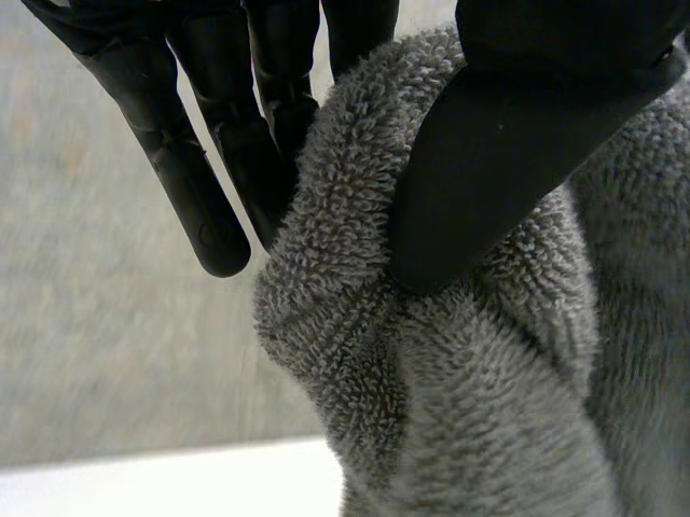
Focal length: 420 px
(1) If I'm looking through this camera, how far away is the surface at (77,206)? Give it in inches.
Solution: 21.8 in.
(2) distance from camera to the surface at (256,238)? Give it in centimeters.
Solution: 64.7 cm.
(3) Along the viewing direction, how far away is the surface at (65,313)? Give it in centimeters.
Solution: 55.3 cm.
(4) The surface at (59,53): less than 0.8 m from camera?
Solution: Yep.
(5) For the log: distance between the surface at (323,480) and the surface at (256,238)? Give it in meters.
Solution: 0.355 m.
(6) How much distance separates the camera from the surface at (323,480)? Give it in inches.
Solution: 21.9 in.
